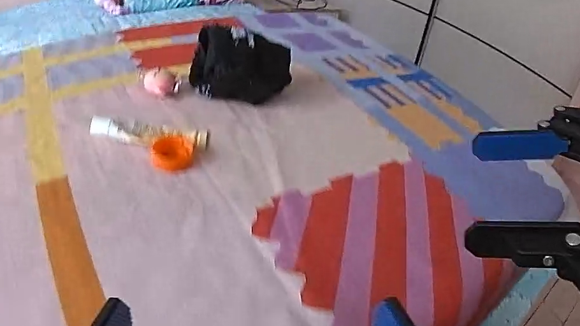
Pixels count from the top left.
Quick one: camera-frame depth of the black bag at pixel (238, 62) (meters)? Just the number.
0.318

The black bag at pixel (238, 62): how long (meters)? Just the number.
0.091

